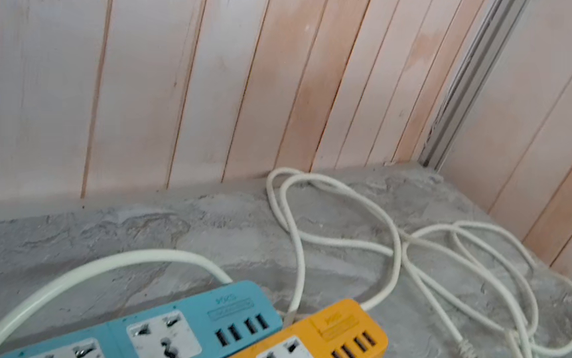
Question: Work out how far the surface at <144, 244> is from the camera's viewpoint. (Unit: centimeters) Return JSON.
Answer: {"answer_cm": 39.3}

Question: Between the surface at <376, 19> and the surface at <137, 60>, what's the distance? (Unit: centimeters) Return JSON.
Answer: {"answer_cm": 28.2}

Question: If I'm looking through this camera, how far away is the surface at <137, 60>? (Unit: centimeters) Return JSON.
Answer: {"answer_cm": 40.5}

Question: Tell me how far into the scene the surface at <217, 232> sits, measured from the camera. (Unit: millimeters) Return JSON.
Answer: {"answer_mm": 430}

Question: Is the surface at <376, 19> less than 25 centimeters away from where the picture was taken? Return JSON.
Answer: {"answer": false}

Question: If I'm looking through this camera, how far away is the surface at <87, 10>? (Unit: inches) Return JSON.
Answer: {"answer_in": 14.3}

